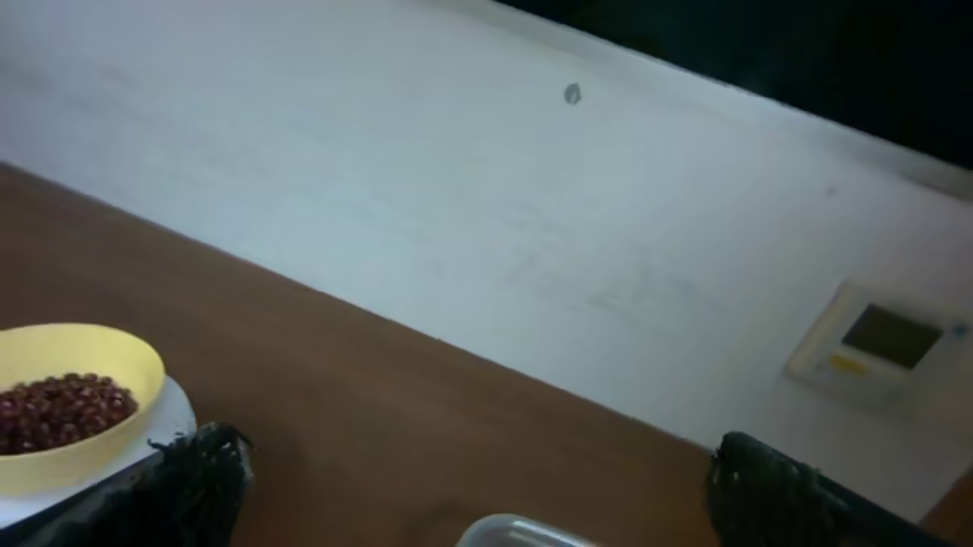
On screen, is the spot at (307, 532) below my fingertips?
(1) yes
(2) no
1
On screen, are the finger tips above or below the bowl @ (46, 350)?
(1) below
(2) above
1
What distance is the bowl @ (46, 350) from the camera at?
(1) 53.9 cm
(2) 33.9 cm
2
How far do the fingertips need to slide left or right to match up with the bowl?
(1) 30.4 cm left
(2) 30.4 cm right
1
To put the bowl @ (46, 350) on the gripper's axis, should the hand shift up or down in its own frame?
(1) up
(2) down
2
